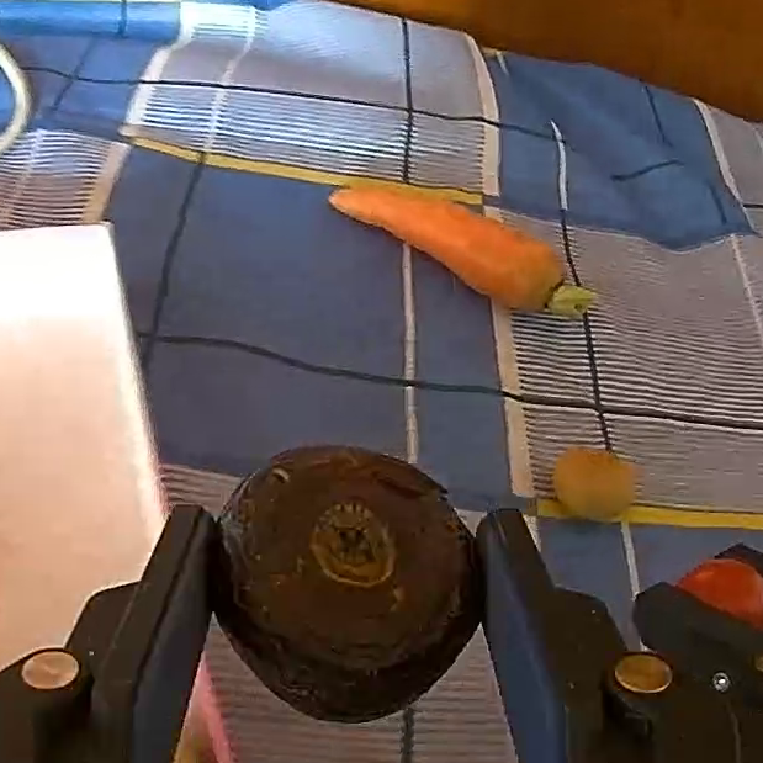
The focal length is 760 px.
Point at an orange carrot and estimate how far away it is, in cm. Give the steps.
Location: (488, 254)
Endpoints: (350, 187), (589, 306)
Size in the image = √((589 - 350)² + (306 - 187)²) = 267 px
Physical size ≈ 11.3 cm
Depth = focal length × physical size / size in the image = 760 × 11.3 / 267 = 32.2 cm
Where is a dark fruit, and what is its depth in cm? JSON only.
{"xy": [345, 577], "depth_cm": 10.2}
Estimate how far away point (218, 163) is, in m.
0.33
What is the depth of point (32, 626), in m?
0.18
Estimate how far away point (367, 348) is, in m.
0.28
